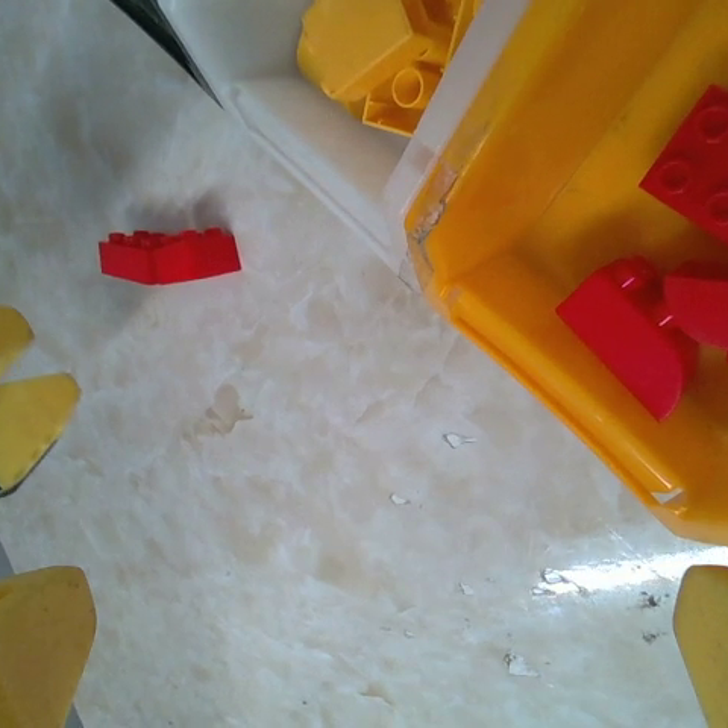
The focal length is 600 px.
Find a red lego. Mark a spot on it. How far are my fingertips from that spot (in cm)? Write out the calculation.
Where the fingertips would meet: at (384, 595), depth ~ 9.3 cm
Red lego: at (169, 255), depth ~ 31.0 cm
Ahead = object depth - fingertip depth = 31.0 - 9.3 = 21.7 cm
Right of the fingertips ~ -11.1 cm
Down from the fingertips ~ -9.5 cm
Straight-line distance = sqrt(ahead**2 + right**2 + down**2) = sqrt(21.7**2 + (-11.1)**2 + (-9.5)**2) = 26.2 cm
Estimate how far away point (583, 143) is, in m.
0.191
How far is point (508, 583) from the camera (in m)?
0.275
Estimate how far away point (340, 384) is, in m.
0.305
